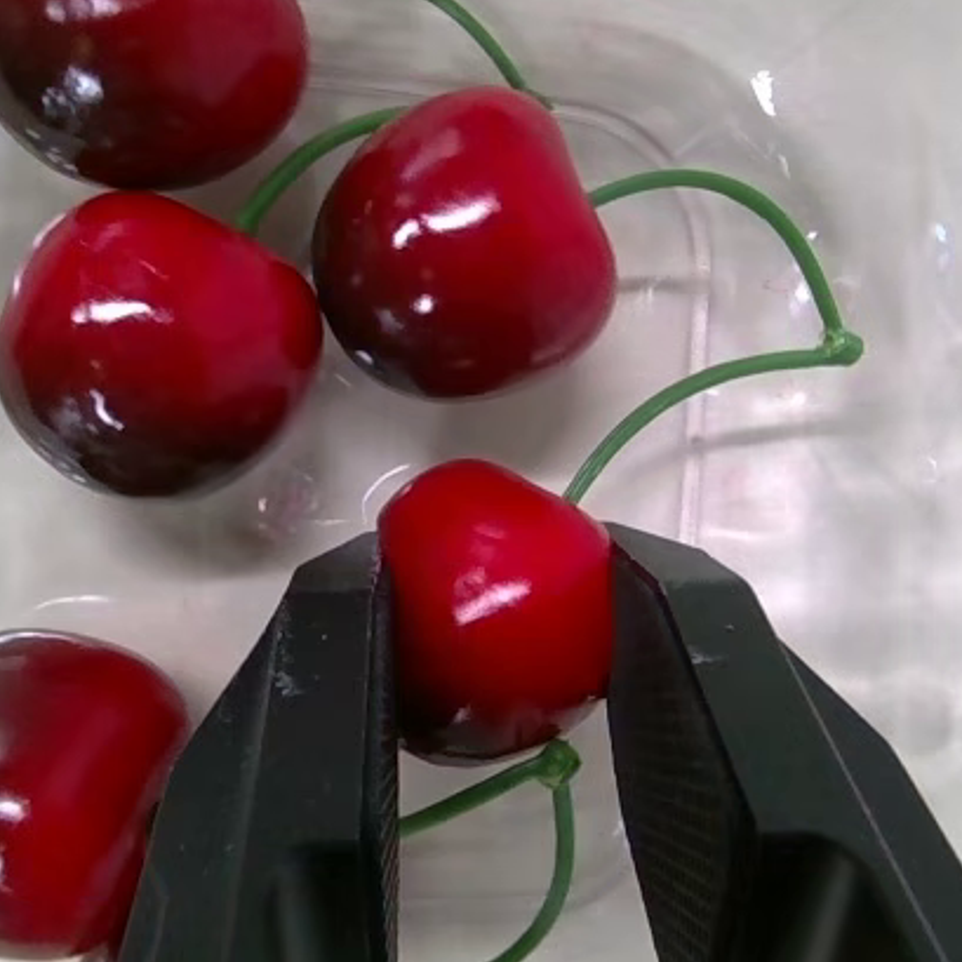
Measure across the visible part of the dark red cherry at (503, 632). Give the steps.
Real size ≈ 2.9 cm
Opposite edges: (486, 463), (516, 750)
Size in the image = sqrt((516 - 486)^2 + (750 - 463)^2) = 289 px
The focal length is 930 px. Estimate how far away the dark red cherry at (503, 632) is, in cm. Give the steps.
Depth = focal length * real size / size in the image = 930 * 2.9 / 289 = 9.3 cm
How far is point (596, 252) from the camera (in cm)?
9.5
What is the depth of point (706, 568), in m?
0.083
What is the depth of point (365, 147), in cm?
9.6
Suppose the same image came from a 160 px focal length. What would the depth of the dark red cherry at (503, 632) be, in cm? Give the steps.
Depth = focal length * real size / size in the image = 160 * 2.9 / 289 = 1.6 cm
